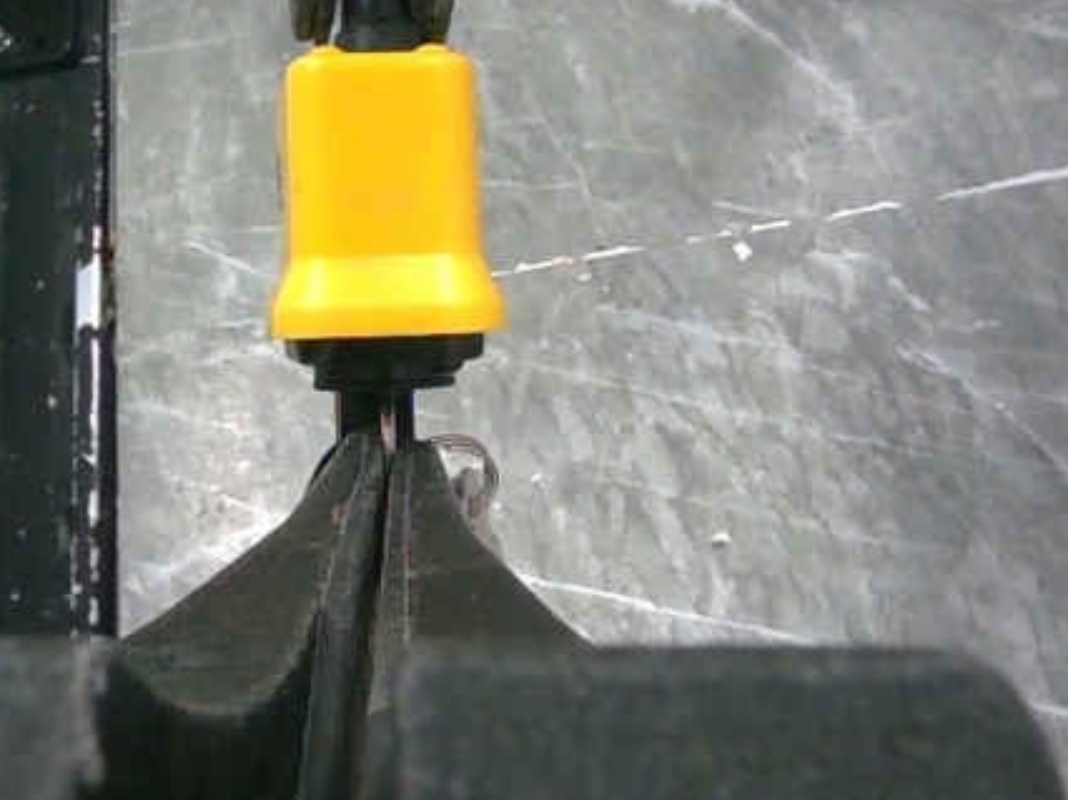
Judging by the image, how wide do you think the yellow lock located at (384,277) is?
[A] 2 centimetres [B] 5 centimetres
A
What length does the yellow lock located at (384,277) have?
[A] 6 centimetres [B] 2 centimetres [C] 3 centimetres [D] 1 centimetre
C
